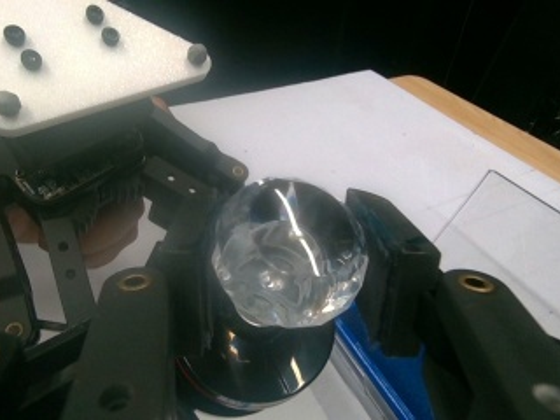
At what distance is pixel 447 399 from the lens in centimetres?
6.6

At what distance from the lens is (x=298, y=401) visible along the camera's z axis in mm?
220

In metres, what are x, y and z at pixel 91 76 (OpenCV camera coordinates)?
(-0.049, -0.035, 0.094)

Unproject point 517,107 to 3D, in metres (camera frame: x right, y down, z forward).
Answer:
(0.851, -0.370, 1.431)

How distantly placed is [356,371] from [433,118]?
1.203 ft

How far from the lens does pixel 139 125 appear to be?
0.472 feet

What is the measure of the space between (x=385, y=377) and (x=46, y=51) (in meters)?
0.22

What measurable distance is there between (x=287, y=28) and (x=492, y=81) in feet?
2.46

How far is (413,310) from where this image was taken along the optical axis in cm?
7.9

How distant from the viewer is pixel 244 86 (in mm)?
1174

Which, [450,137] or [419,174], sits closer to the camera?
[419,174]

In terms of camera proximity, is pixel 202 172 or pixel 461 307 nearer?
pixel 461 307

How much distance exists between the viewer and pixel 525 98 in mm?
1410

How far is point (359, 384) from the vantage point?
0.751 feet

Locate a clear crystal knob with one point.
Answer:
[287,254]

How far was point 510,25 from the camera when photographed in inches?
49.43

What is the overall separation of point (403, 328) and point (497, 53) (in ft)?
4.99

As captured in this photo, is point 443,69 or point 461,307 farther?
point 443,69
